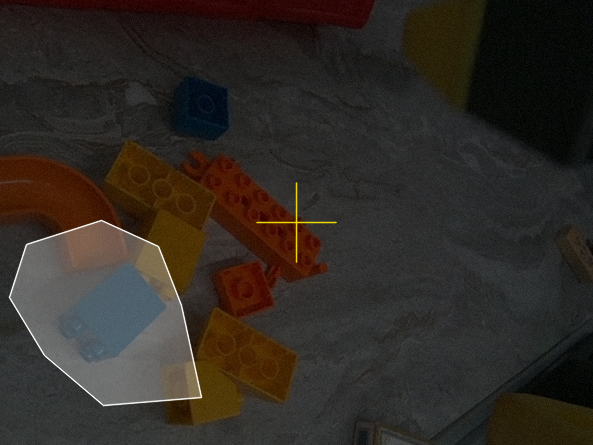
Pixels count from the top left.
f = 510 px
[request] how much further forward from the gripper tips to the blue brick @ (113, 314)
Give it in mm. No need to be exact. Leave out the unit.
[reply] 139
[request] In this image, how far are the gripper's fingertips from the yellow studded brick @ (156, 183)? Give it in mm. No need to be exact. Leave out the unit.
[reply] 217
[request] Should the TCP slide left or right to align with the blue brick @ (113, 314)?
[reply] left
